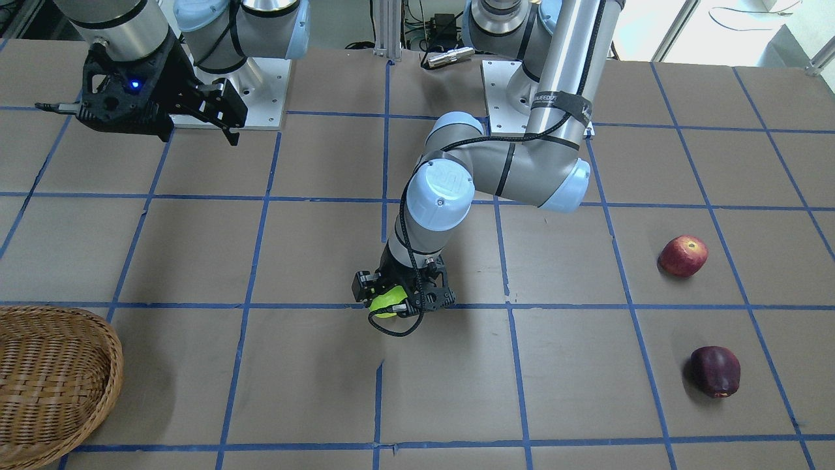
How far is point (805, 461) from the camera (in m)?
0.75
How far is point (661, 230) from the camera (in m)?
0.97
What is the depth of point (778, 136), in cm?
111.5
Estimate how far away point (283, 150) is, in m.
1.03
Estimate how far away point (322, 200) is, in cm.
96.2
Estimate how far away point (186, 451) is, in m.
0.72
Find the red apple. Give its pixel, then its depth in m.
(681, 256), 0.870 m
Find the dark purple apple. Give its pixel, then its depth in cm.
(715, 370), 75.7 cm
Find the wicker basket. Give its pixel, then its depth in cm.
(62, 368), 75.0 cm
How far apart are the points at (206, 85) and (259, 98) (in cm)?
60.2
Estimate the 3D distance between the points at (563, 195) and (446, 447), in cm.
44.6
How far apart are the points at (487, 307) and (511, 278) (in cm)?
8.2
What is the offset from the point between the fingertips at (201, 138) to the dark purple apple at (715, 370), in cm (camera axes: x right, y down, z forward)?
78.7, 35.5, 14.7
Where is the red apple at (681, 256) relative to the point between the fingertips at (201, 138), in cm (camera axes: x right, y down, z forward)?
79.5, 16.9, 26.0
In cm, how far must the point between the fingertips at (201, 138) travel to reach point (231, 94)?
11.0
